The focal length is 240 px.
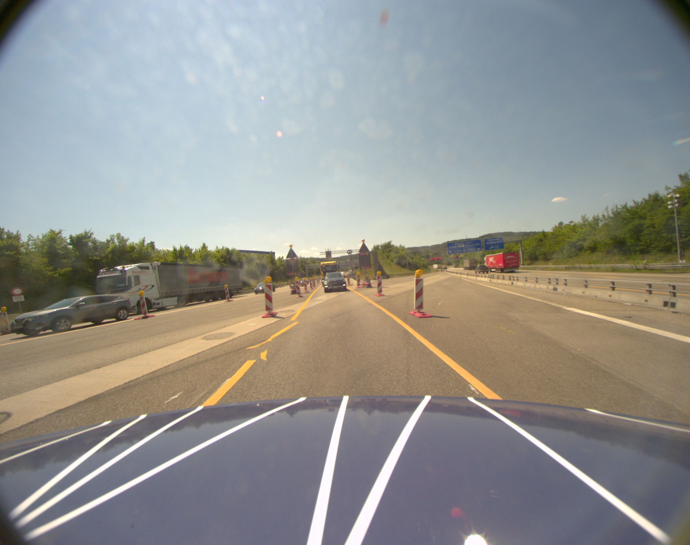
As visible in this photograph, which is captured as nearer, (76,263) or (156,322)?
(156,322)

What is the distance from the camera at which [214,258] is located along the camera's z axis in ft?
198

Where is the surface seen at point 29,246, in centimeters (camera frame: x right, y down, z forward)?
(-5174, -469, 3957)

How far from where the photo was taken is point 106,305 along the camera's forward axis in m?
13.0

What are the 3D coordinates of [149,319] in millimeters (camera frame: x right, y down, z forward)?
(-11147, 2504, 13726)

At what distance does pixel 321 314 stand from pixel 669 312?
36.3ft

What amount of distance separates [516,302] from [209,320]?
1431 centimetres

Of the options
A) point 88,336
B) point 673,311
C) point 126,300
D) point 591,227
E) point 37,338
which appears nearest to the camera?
point 673,311

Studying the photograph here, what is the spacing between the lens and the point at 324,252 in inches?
2105

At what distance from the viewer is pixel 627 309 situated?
8.65 metres

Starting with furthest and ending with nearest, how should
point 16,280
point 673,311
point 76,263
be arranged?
point 76,263 → point 16,280 → point 673,311

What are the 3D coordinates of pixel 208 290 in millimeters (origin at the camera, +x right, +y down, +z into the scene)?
(-14759, 1602, 26010)

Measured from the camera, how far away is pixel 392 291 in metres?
20.5

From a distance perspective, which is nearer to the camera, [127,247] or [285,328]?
[285,328]

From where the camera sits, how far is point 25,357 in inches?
273

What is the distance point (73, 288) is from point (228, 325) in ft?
144

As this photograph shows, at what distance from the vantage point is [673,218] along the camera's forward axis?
28764 mm

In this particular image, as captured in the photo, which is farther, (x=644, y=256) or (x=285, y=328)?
(x=644, y=256)

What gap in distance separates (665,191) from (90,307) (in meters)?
58.2

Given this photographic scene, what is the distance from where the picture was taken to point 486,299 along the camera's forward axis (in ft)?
43.3

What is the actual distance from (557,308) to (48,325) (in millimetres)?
21683

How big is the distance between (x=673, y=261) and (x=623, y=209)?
11259 millimetres

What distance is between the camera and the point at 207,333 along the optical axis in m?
7.69
